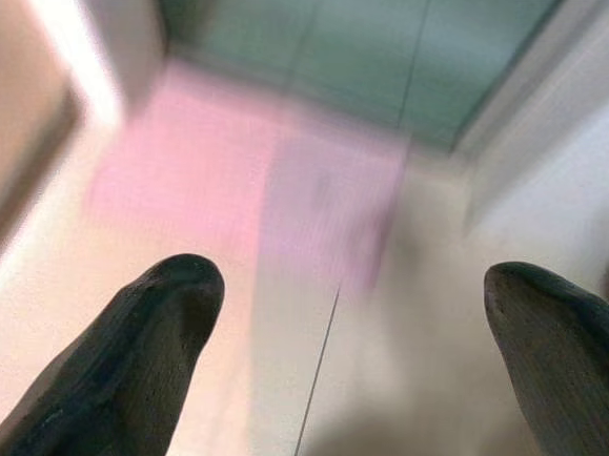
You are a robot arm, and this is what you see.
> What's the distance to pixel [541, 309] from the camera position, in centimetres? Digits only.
8
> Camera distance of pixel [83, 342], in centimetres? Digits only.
7
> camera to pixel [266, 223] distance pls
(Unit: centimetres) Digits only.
80
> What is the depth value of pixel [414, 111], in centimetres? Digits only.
88
